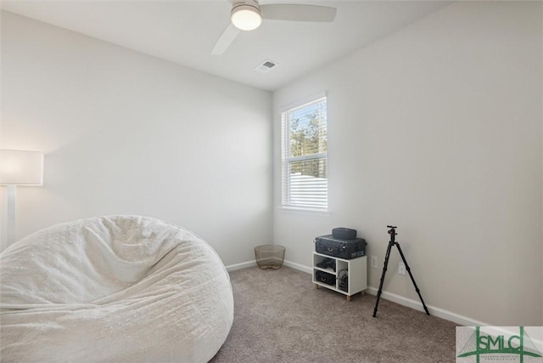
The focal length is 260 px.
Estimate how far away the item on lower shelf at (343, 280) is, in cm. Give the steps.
Edges: (344, 269), (343, 291)
True size: about 22.5 cm
Size in the image = sqrt((344 - 343)^2 + (291 - 269)^2) = 22 px
Depth = focal length * true size / size in the image = 260 * 22.5 / 22 = 265.9 cm
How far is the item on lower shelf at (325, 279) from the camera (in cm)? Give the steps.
Edges: (314, 274), (336, 281)
True size: about 24.7 cm
Size in the image = sqrt((336 - 314)^2 + (281 - 274)^2) = 23 px
Depth = focal length * true size / size in the image = 260 * 24.7 / 23 = 279.2 cm
